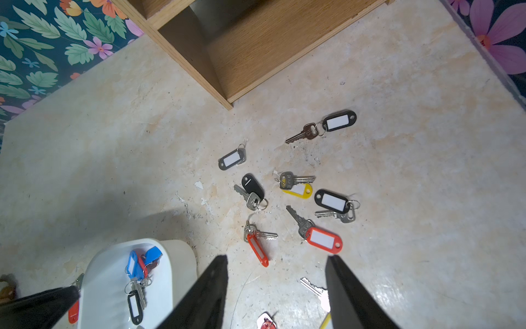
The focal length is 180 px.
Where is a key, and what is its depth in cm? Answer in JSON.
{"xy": [309, 133], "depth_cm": 28.9}
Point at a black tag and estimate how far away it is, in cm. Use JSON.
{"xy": [249, 182], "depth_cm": 29.9}
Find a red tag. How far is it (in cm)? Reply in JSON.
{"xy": [327, 241], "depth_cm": 24.8}
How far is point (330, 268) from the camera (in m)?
0.09
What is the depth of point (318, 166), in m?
0.28
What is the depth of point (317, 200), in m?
0.26
